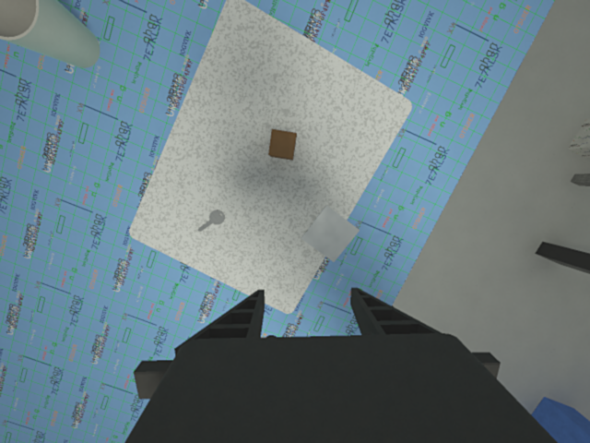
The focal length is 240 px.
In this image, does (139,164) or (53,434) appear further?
(53,434)

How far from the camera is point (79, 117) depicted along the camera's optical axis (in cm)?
38.3

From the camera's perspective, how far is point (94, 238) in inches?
16.49

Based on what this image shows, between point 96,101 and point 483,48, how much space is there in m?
0.610

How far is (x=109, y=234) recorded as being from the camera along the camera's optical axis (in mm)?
417

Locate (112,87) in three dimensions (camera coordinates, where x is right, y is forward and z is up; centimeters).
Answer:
(-28.9, 37.5, 21.1)

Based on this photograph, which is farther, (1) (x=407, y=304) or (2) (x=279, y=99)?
(1) (x=407, y=304)

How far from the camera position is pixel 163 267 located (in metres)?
0.428

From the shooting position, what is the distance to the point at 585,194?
1.235m

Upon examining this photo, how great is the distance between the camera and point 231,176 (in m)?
0.399

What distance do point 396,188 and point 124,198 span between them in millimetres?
463

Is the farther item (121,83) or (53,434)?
(53,434)

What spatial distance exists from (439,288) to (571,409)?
3.765ft

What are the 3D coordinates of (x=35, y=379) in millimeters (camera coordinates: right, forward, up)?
(-513, 470, -313)

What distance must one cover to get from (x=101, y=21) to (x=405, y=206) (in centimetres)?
55.5

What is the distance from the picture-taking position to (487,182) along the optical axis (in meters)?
1.226

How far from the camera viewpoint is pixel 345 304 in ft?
1.443
